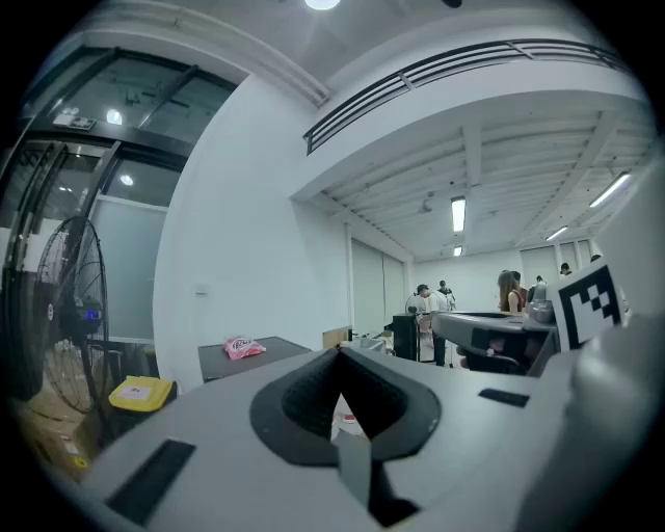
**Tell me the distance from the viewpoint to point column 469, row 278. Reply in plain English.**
Somewhere near 3.89 metres.

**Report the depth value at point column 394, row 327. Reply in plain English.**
It's about 2.74 metres away.

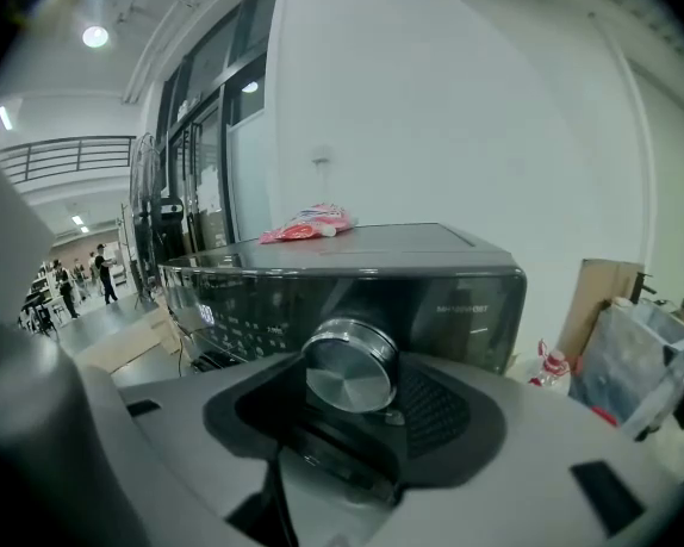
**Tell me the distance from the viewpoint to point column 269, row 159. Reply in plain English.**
Somewhere near 0.92 metres.

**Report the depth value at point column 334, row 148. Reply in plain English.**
It's about 0.78 metres away.

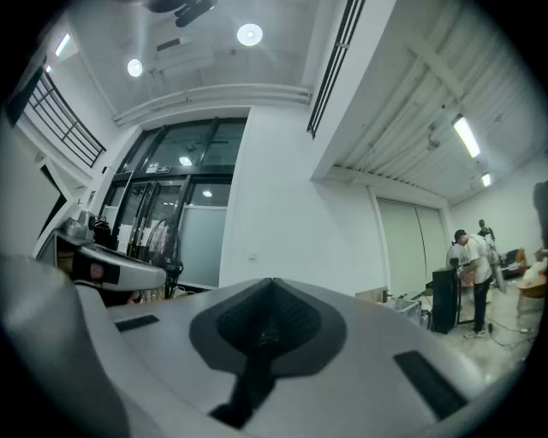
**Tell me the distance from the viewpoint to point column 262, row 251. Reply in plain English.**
Somewhere near 1.49 metres.

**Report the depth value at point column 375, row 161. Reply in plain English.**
It's about 1.68 metres away.

